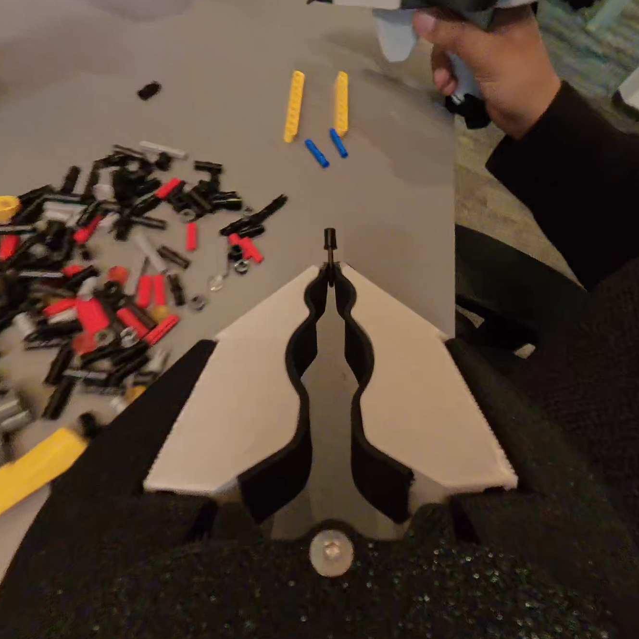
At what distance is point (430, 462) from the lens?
0.223ft

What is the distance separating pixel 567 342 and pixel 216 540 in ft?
0.79

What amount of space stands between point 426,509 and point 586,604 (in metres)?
0.02

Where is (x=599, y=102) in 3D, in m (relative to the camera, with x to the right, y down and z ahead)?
(1.758, -1.362, 2.302)

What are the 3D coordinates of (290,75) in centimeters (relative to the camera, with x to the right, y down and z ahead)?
(-2.1, -18.9, 29.3)

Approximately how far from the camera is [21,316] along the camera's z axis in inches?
6.37

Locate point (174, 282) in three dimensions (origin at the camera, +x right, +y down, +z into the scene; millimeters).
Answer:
(-69, -18, 188)

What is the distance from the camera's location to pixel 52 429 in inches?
6.01

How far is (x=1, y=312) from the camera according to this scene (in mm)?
161

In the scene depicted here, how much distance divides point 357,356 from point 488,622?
6.7cm

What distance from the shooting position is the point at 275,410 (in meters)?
0.08

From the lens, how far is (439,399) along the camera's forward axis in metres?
0.08

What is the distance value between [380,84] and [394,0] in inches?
3.03

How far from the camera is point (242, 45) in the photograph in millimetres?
290

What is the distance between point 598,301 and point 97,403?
270 millimetres

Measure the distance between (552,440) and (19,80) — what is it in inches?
11.64

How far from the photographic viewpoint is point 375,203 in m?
0.26

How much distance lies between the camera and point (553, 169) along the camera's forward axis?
303mm
